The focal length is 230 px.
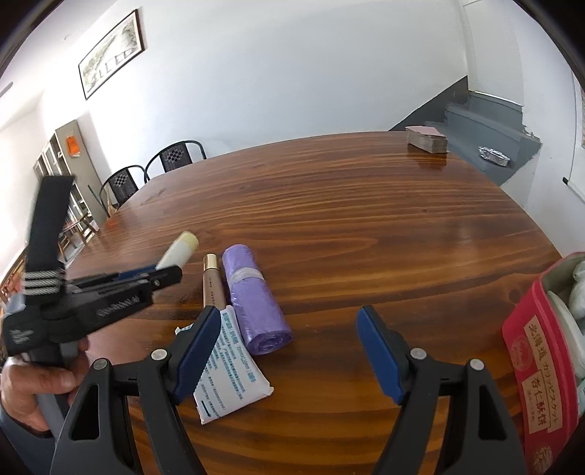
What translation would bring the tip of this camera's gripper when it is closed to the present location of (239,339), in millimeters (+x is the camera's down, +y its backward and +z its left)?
(25, -16, 34)

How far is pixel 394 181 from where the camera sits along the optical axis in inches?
12.62

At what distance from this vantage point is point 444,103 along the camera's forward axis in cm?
117.8

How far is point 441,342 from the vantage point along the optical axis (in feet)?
0.425

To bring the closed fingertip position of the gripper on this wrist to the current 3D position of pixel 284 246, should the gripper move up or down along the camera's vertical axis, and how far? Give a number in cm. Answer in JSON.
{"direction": "up", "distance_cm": 4.2}

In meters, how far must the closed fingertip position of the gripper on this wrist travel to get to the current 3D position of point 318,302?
0.062

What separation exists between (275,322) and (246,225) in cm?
18.0

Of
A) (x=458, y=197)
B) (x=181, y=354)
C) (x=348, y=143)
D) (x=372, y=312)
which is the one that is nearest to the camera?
(x=181, y=354)

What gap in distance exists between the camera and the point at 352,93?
52.59 inches

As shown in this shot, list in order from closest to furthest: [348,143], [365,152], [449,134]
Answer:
[365,152]
[348,143]
[449,134]

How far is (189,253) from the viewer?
0.221 m

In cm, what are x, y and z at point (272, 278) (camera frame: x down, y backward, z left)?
(2.7, -21.7, 1.4)

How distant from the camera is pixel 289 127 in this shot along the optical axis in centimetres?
160.4

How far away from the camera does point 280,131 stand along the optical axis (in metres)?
1.637

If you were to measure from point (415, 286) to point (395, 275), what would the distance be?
2.2 centimetres

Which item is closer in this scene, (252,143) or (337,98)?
(337,98)

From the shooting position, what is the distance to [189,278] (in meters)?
0.241

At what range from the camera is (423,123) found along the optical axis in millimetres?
1356

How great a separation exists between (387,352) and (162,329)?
0.204m

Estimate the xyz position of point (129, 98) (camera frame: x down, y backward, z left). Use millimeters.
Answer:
(-1525, -1445, 1577)

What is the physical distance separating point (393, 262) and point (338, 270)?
0.055m

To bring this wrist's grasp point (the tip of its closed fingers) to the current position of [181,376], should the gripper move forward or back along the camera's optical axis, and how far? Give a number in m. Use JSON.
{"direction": "back", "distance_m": 0.065}

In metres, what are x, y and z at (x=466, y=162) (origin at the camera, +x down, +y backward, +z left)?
(-0.191, -0.347, -0.389)

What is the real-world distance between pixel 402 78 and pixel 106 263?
6.449 ft

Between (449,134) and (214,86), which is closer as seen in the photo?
(449,134)

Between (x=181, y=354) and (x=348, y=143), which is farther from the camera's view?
(x=348, y=143)

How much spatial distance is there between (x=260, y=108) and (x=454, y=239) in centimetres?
177.5
